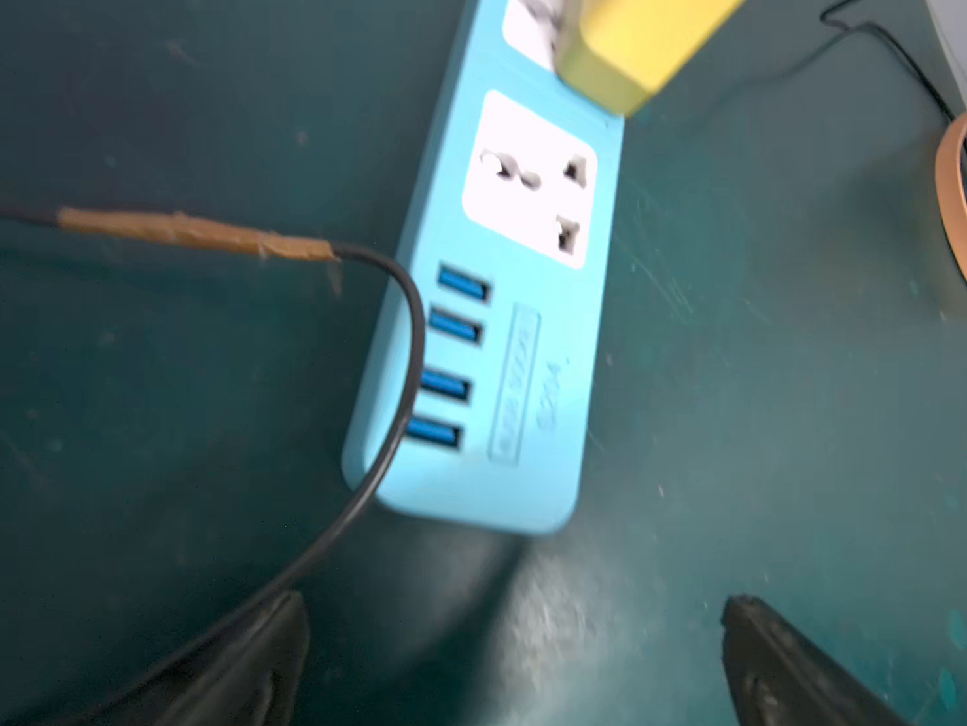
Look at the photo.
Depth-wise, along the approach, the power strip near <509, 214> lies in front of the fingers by 4.7 centimetres.
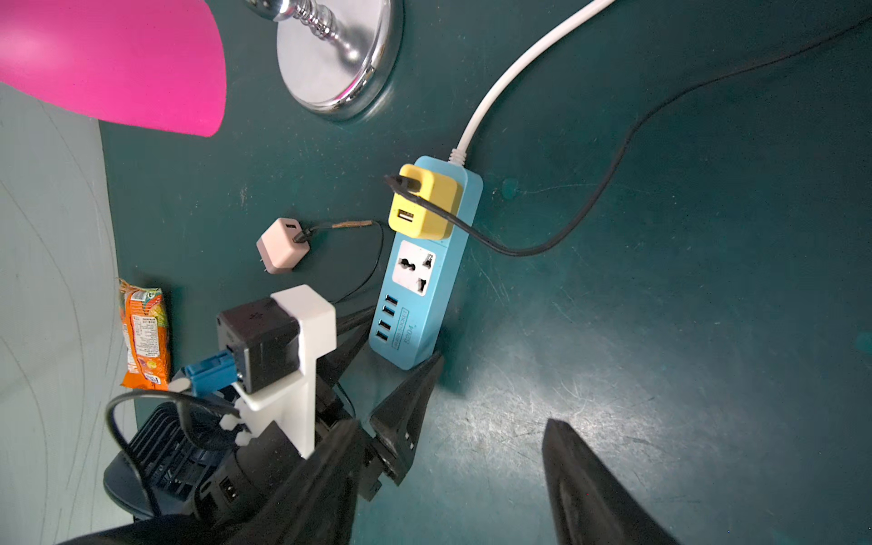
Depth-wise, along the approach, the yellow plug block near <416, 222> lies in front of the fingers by 13.1 centimetres.
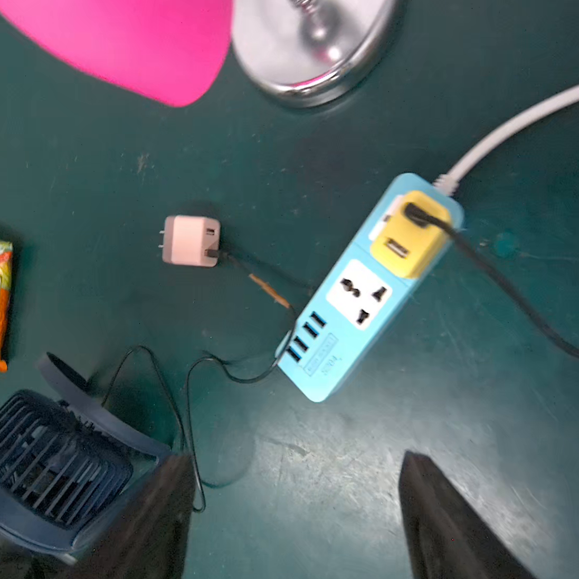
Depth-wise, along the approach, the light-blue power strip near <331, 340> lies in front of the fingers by 14.5 centimetres.
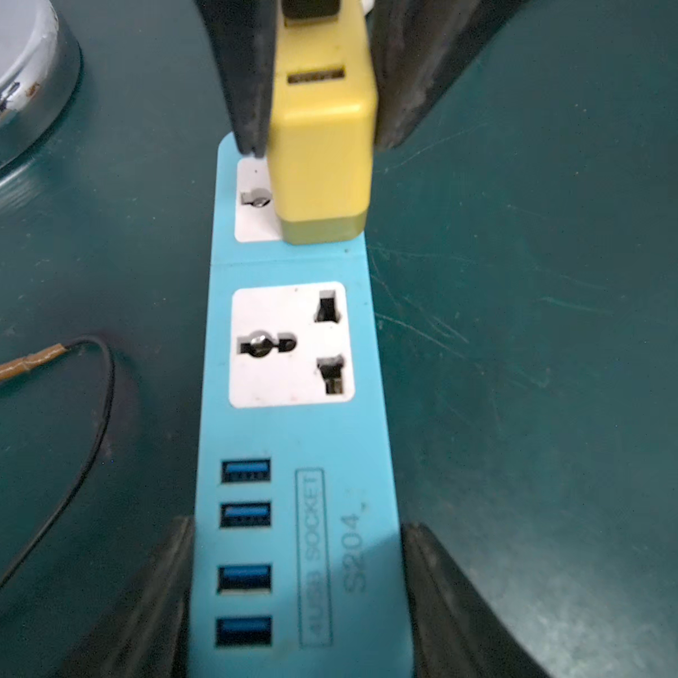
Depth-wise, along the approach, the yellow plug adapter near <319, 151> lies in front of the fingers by 2.8 centimetres.
